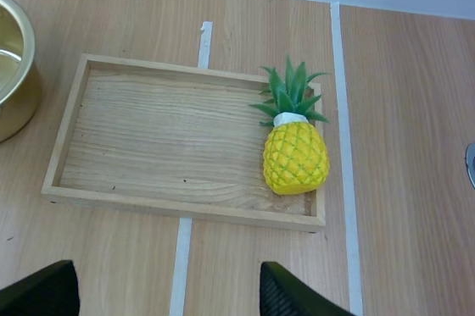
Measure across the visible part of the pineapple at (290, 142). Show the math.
True size ~ 12.2 cm
Opposite edges: (286, 68), (293, 194)
Size in the image = sqrt((293 - 286)**2 + (194 - 68)**2) = 126 px
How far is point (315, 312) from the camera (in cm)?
7.6
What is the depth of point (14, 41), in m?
0.339
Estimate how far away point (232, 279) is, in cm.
30.3
